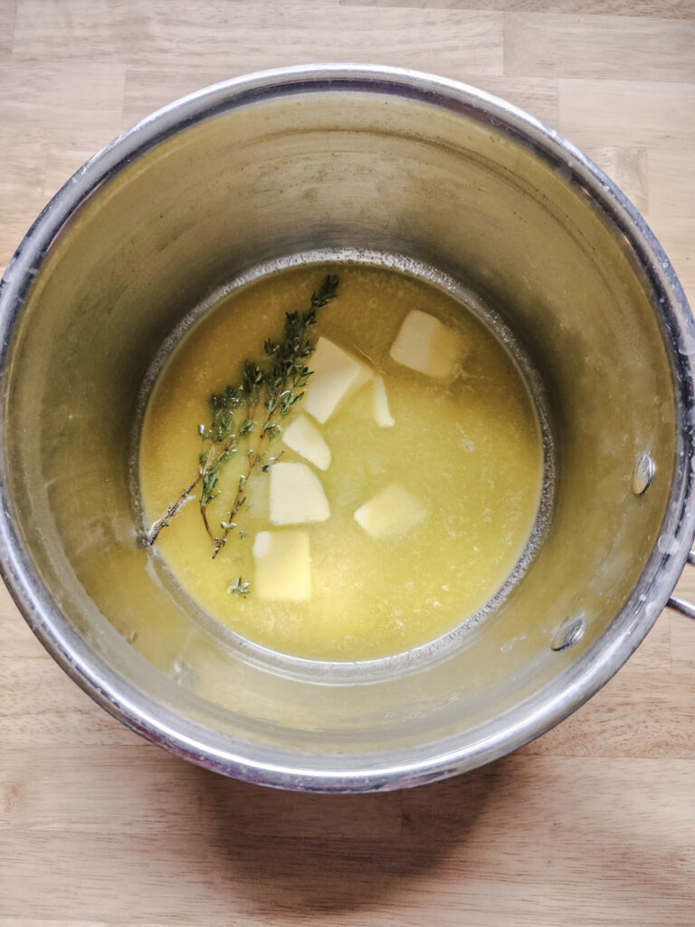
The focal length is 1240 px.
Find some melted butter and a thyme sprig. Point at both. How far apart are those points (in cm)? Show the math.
Melted butter: pixel (415, 454), depth ≈ 49.2 cm
Thyme sprig: pixel (252, 416), depth ≈ 49.3 cm
Difference in the image plane ≈ 6.7 cm
Depth difference = 49.3 - 49.2 = 0.1 cm
Straight-line distance = √(difference in the image plane² + depth difference²) = √(6.7² + 0.1²) = 6.7 cm
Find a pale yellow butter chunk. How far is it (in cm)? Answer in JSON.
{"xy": [332, 379], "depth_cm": 49.3}
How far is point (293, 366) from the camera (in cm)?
48.6
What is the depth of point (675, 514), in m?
0.389
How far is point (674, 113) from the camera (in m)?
0.490
